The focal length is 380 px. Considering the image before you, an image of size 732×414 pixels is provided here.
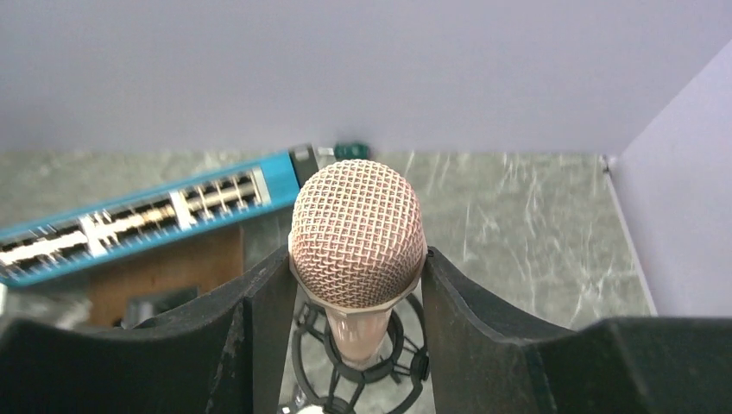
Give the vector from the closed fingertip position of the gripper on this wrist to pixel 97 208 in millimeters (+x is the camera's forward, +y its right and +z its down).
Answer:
(137, -207, -16)

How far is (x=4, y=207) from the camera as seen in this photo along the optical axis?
61.0 cm

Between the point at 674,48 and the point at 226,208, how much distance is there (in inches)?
21.99

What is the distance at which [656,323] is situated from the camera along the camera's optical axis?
0.033 metres

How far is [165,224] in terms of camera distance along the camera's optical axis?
29.5cm

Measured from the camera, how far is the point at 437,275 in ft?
0.359

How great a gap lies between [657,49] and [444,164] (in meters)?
0.322

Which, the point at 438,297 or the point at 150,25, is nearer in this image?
the point at 438,297

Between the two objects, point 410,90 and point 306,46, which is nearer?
point 306,46

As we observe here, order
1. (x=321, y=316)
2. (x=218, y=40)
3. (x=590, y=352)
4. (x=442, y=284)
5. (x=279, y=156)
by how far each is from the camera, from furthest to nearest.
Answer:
1. (x=218, y=40)
2. (x=279, y=156)
3. (x=321, y=316)
4. (x=442, y=284)
5. (x=590, y=352)

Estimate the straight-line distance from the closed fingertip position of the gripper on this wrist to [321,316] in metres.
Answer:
0.131

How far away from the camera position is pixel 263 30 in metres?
0.456

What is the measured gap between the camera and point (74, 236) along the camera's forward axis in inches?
11.16

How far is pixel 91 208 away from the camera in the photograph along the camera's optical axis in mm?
286

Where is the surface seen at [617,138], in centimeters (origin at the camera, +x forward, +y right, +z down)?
(62.0, 40.9, -11.2)

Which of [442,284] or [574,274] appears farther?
[574,274]

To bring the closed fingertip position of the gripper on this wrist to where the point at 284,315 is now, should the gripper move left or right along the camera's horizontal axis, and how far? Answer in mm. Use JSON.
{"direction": "left", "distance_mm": 24}

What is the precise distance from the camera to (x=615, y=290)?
1.777 ft

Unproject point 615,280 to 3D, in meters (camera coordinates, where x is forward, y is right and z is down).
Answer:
(0.548, 0.358, 0.111)

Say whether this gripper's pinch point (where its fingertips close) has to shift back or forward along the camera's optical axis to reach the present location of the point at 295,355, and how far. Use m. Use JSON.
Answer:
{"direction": "forward", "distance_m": 0.102}

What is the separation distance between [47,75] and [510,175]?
2.345 ft

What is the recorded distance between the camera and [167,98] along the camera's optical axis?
22.06 inches

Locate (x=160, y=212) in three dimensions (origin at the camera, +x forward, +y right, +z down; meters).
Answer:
(0.295, -0.168, 0.006)

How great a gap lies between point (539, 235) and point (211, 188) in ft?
1.593

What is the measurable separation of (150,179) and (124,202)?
1.296 feet

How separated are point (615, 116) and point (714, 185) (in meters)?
0.164

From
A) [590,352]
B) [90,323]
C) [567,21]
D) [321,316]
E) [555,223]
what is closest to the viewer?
[590,352]
